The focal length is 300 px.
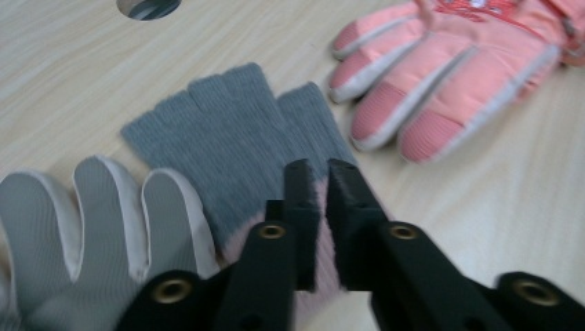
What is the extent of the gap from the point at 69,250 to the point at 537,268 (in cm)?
23.5

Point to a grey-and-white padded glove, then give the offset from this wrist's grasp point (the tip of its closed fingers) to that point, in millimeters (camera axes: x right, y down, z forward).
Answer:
[84, 228], offset (-103, 21, 20)

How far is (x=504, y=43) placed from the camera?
0.530ft

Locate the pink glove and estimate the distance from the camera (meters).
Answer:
(443, 76), 0.160 meters

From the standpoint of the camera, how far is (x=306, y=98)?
193 millimetres

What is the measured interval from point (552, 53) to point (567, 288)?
0.133 metres

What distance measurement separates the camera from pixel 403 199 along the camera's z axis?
0.175 meters

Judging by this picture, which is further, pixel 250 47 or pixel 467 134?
pixel 250 47

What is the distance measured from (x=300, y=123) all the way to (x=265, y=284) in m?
0.140

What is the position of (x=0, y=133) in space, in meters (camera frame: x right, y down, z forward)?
(-0.177, -0.020, 0.181)

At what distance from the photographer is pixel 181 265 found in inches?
5.03

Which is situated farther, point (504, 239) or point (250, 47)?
point (250, 47)

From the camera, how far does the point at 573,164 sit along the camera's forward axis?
18.9 cm

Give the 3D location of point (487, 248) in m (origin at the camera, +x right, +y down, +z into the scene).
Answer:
(0.109, 0.046, 0.165)

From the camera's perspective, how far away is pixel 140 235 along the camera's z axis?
135 mm

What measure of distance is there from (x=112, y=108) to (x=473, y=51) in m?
0.218

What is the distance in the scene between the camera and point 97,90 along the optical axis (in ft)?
0.645

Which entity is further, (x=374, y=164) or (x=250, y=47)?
(x=250, y=47)

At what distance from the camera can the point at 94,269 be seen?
0.408 ft
